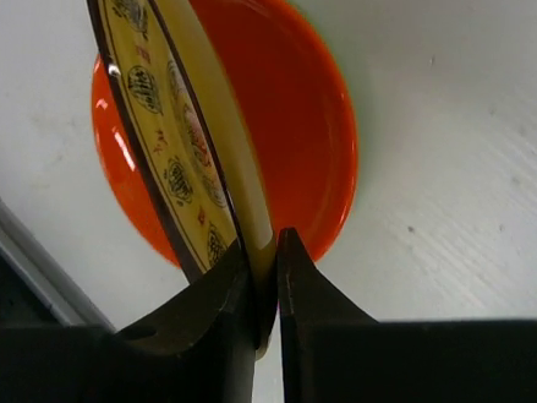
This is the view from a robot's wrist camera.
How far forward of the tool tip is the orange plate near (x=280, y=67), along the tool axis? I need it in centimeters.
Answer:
8.4 cm more.
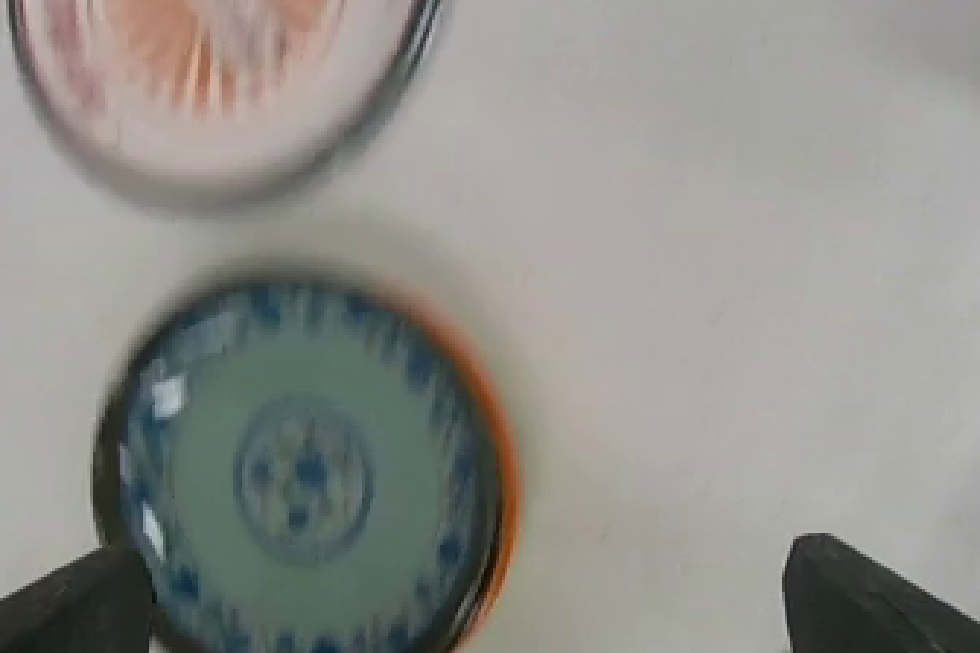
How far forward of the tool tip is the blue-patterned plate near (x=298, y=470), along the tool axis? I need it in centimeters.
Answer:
15.9 cm more.
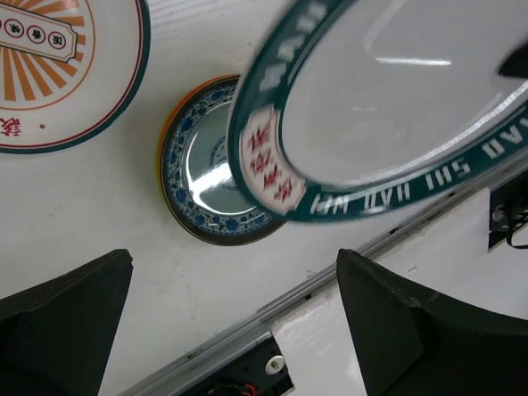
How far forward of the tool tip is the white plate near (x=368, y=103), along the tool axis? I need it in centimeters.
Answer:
5.7 cm more.
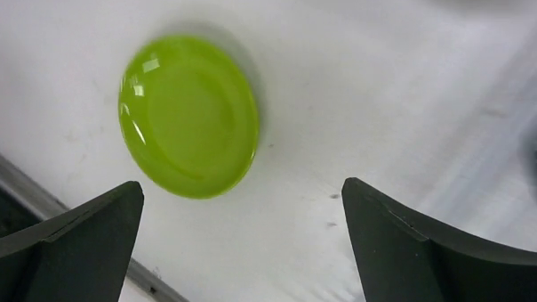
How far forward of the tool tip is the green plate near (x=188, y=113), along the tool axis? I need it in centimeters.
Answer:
14.3 cm more.
